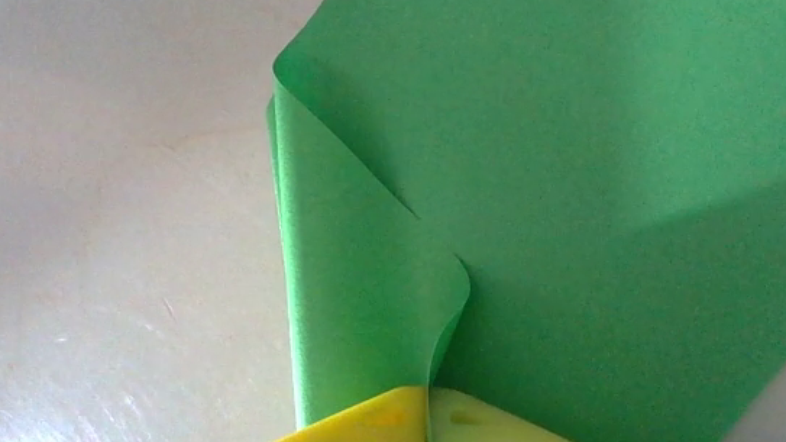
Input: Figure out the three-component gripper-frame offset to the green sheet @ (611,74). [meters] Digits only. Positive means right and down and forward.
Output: (0.028, -0.052, 0.020)
